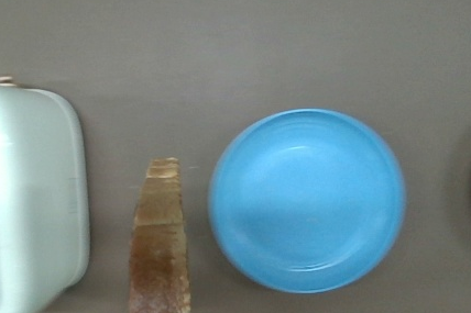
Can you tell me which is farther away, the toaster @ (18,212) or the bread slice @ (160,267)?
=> Probably the toaster.
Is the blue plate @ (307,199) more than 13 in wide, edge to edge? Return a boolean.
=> False
